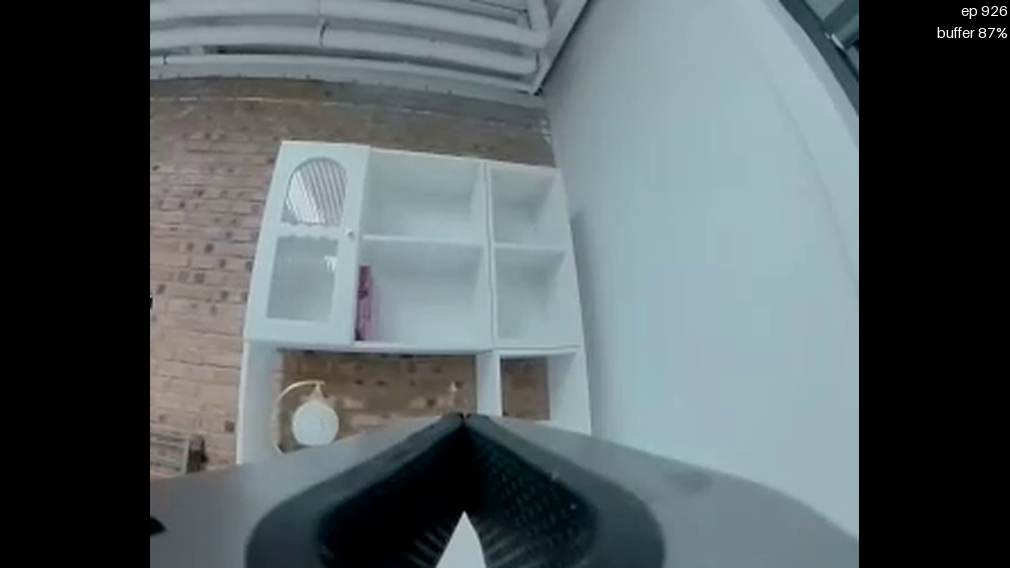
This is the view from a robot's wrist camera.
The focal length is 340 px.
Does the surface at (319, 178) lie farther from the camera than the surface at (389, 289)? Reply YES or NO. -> NO
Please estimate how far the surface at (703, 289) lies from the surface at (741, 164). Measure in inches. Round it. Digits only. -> 13
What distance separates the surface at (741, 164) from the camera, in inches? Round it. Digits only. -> 29
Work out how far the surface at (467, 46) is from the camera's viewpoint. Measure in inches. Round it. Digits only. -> 54
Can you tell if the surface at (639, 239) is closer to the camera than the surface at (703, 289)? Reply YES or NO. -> NO
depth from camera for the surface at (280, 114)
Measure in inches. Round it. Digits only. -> 52
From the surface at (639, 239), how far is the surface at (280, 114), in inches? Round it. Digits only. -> 66
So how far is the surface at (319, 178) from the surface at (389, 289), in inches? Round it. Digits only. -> 19
